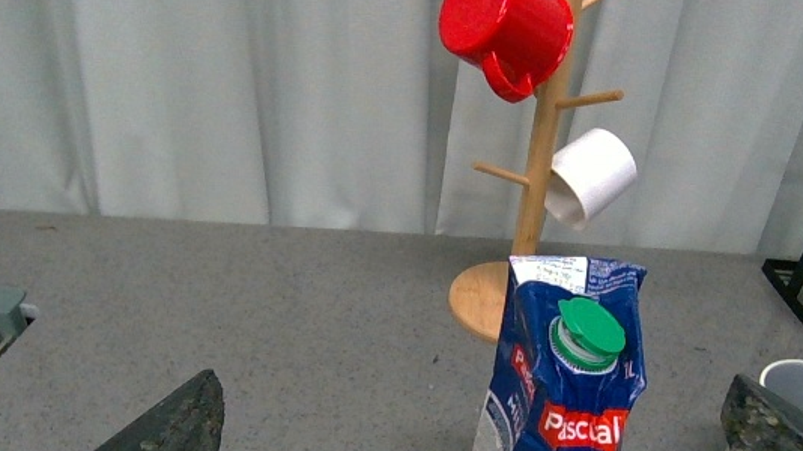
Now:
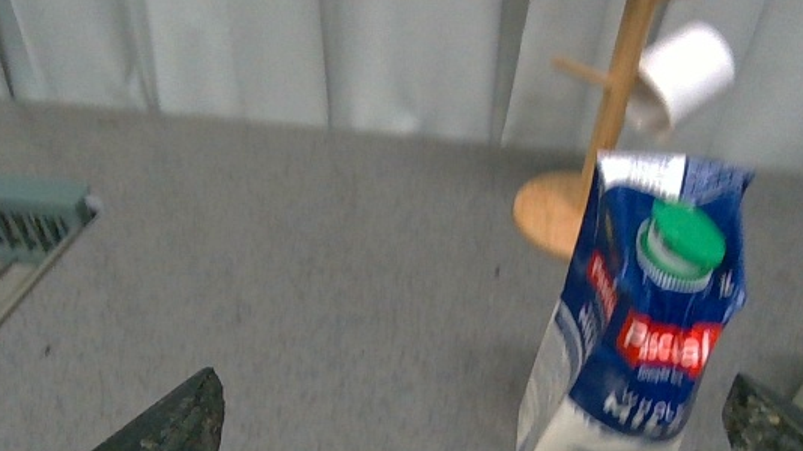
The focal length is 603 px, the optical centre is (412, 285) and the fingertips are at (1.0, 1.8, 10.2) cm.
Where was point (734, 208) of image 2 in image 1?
[631, 301]
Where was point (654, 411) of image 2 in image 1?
out of view
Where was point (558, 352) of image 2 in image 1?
[492, 439]
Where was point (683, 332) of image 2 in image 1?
[595, 419]
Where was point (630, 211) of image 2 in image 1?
[541, 307]
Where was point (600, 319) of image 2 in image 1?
[525, 407]
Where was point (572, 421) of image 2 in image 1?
out of view
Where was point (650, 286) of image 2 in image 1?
[562, 376]
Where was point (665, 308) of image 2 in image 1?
[578, 395]
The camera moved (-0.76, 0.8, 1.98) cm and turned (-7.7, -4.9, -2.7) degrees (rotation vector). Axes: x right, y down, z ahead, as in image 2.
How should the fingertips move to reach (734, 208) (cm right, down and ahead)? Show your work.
In image 1: (631, 301)
Lens distortion: too large to triangulate
Estimated depth ≈ 24.2 cm
Right of the camera ≈ 13.1 cm
Down from the camera ≈ -3.1 cm
Offset = (right, down, depth) - fingertips = (13.1, -3.1, 24.2) - (1.0, 1.8, 10.2) = (12.1, -4.9, 14.0) cm
Between the fingers? no
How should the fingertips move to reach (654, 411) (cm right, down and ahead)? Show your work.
In image 1: out of view, so can't triangulate
Estimated depth ≈ 24.6 cm
Right of the camera = (x - centre x) · depth / focal length = (654 - 412) · 24.6 / 603 = 9.9 cm
Down from the camera = (y - centre y) · depth / focal length = (411 - 285) · 24.6 / 603 = 5.1 cm
Offset = (right, down, depth) - fingertips = (9.9, 5.1, 24.6) - (1.0, 1.8, 10.2) = (8.9, 3.3, 14.4) cm
Between the fingers? no
